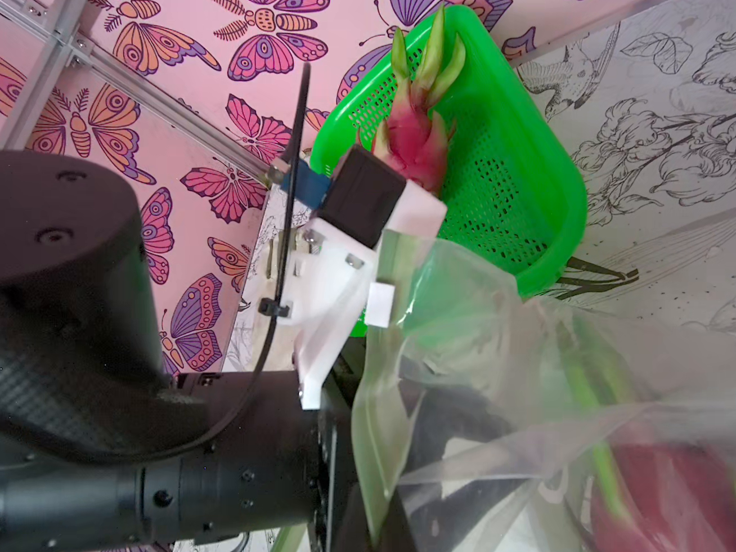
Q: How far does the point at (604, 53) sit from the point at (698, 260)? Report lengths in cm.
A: Approx. 24.1 centimetres.
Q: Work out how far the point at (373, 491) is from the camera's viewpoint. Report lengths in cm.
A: Approx. 8.3 centimetres.
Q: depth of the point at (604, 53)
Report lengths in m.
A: Approx. 0.414 metres.
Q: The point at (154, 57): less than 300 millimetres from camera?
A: No.
